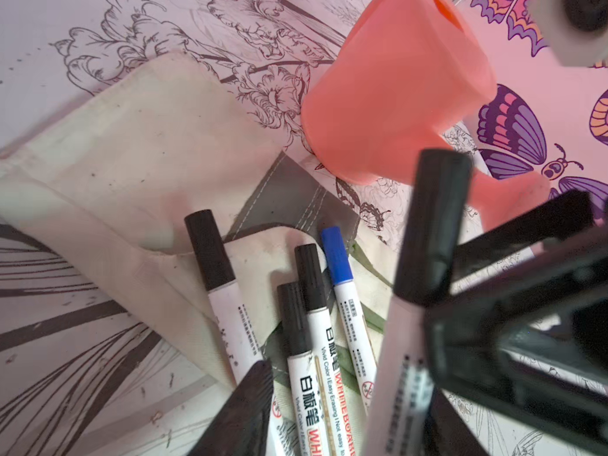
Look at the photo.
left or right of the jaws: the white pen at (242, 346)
The answer is left.

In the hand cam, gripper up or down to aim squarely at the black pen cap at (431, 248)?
Go up.

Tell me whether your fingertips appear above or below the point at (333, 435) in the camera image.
The fingertips appear above the point at (333, 435) in the camera image.

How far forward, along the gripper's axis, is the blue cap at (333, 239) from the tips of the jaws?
Approx. 103 millimetres.

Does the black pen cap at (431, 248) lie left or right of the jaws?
Right for the black pen cap at (431, 248).

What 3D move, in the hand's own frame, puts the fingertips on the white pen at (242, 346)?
Move the gripper 42 millimetres left, 24 millimetres down and 33 millimetres forward.

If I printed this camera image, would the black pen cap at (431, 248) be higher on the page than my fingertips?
Yes.

